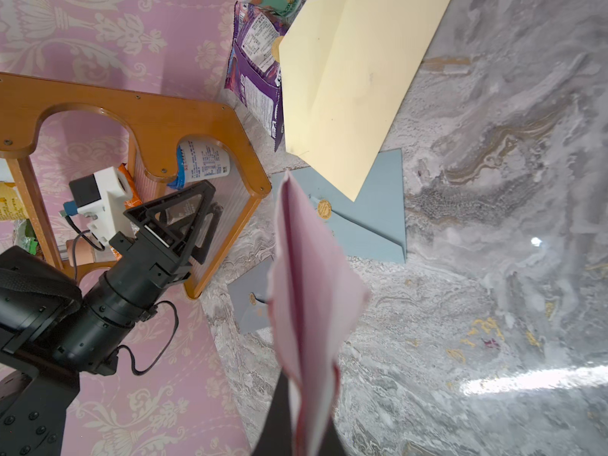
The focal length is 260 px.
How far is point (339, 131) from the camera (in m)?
0.306
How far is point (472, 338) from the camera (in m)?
0.236
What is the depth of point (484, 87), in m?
0.200
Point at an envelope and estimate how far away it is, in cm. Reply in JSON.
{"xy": [364, 222], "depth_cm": 30.1}
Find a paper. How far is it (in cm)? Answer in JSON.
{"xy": [354, 45], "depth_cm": 27.4}
